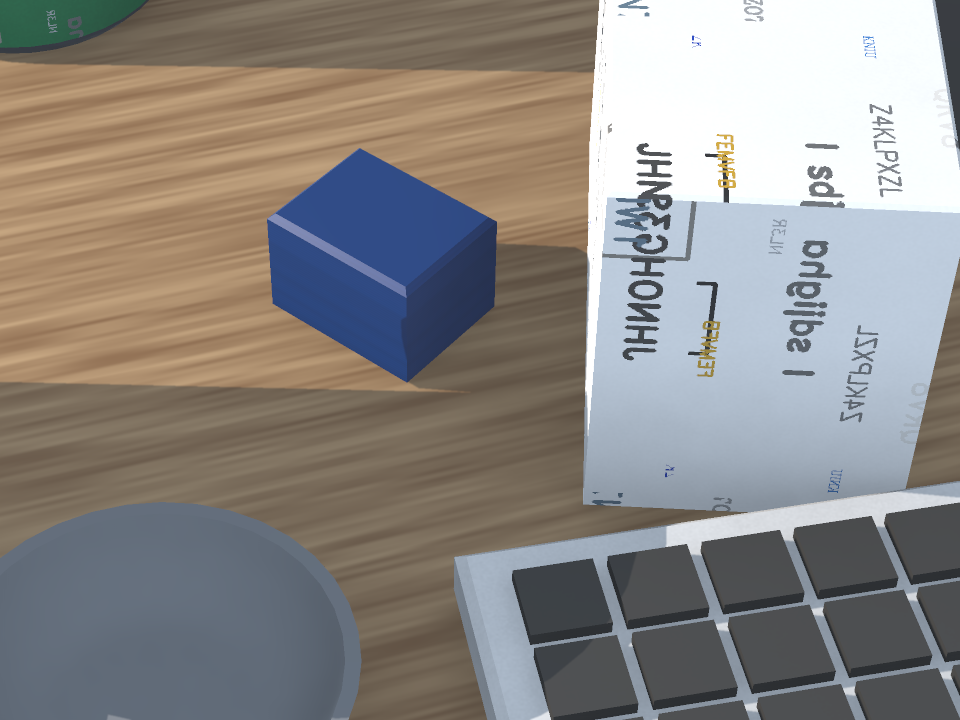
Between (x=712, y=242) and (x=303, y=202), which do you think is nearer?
(x=712, y=242)

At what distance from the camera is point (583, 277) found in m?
0.51

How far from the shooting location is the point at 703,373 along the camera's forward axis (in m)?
0.43

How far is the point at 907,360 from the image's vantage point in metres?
0.43

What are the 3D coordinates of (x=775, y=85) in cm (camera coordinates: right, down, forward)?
(5.7, -5.2, 42.5)

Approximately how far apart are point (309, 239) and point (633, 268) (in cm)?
9.2

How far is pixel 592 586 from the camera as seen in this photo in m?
0.43

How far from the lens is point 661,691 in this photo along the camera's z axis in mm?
409

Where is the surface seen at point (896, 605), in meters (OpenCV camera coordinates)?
(0.080, 0.047, 0.425)

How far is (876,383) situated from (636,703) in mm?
80

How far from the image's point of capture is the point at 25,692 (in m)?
0.42

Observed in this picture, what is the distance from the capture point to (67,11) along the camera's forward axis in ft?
1.83

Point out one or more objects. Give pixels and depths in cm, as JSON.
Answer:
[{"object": "block", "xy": [382, 263], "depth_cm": 47.2}]

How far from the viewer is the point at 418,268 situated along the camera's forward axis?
1.547 ft

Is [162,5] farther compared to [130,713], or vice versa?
[162,5]

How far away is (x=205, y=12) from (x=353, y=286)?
0.14m

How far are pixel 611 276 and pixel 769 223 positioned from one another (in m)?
0.03
